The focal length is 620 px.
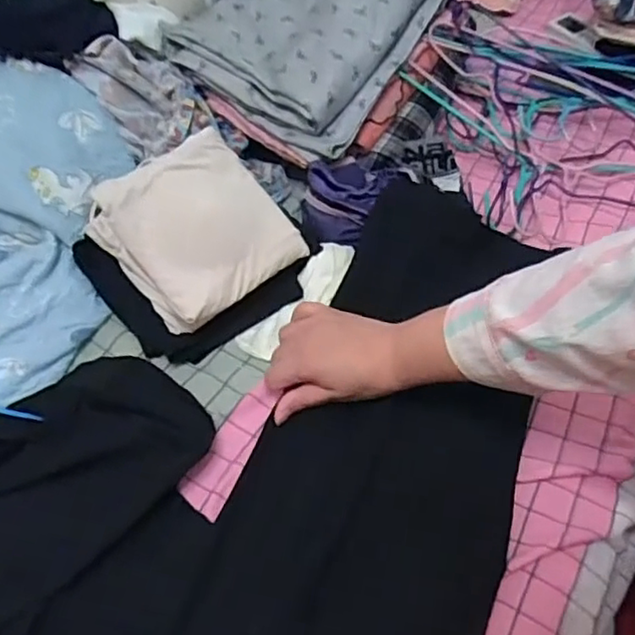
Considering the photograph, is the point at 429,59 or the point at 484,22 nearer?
the point at 429,59

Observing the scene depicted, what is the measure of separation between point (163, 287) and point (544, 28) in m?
0.693

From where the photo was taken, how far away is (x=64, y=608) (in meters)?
0.466

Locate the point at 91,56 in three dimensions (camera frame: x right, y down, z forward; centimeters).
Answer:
(-23.9, -27.8, 68.1)

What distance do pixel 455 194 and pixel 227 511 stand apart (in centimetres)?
41.3

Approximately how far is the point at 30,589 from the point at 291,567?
0.193 meters

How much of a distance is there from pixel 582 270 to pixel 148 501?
37.8cm

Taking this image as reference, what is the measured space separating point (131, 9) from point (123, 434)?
484 mm

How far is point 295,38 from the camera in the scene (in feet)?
2.344

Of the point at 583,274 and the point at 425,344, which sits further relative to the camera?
the point at 425,344

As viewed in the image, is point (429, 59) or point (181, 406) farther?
point (429, 59)

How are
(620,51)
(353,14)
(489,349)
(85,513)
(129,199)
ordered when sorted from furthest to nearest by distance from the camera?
(620,51) → (353,14) → (129,199) → (85,513) → (489,349)

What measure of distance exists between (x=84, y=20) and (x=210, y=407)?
449 millimetres

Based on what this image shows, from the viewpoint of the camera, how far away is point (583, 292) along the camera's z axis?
37.7 cm

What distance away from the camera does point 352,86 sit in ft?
2.255

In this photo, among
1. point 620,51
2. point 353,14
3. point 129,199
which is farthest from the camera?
point 620,51

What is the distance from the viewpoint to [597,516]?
1.628 ft

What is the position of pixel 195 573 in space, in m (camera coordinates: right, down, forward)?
(-0.094, 0.200, 0.489)

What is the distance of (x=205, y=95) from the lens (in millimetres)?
731

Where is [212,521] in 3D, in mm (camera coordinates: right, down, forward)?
(-86, 168, 516)

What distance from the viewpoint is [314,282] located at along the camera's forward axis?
25.67 inches

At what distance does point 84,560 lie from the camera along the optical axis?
1.602ft

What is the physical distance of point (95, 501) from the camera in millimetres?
509
